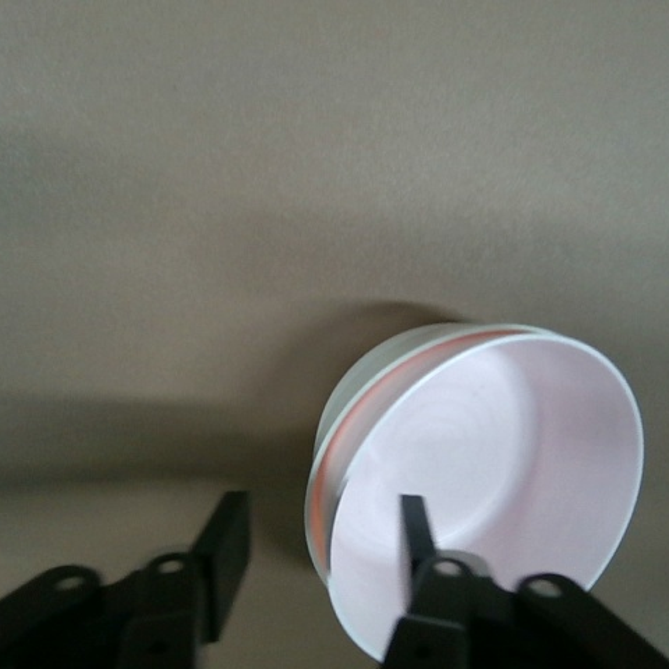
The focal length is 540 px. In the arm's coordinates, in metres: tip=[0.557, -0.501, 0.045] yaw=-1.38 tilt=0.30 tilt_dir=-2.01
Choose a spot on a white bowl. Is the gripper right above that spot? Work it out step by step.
White bowl: pixel (322, 452)
Where the gripper would land: (323, 544)
Error right in the picture ≈ 0.002 m
Error up in the picture ≈ 0.028 m
Picture right, in the arm's axes = (cos(yaw), sin(yaw)) = (cos(-1.38), sin(-1.38)) = (0.190, -0.982)
Picture up, in the arm's axes = (-sin(yaw), cos(yaw)) = (0.982, 0.190)
Move = error right * picture right + error up * picture up = 0.002 * (0.190, -0.982) + 0.028 * (0.982, 0.190) = (0.028, 0.003) m
New position = tip + move = (0.557, -0.501) + (0.028, 0.003) = (0.585, -0.498) m
Length of the move = sqrt(0.028^2 + 0.003^2) = 0.028 m
Lined up (within 0.02 m)? 0.028 >= 0.02, so no
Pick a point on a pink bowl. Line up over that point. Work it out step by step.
Pink bowl: pixel (506, 446)
Where the gripper would land: (323, 544)
Error right in the picture ≈ 0.079 m
Error up in the picture ≈ 0.006 m
Picture right, in the arm's axes = (cos(yaw), sin(yaw)) = (cos(-1.38), sin(-1.38)) = (0.190, -0.982)
Picture up, in the arm's axes = (-sin(yaw), cos(yaw)) = (0.982, 0.190)
Move = error right * picture right + error up * picture up = 0.079 * (0.190, -0.982) + 0.006 * (0.982, 0.190) = (0.021, -0.076) m
New position = tip + move = (0.557, -0.501) + (0.021, -0.076) = (0.578, -0.577) m
Length of the move = sqrt(0.021^2 + (-0.076)^2) = 0.079 m
Lined up already (within 0.02 m)? 0.079 >= 0.02, so no
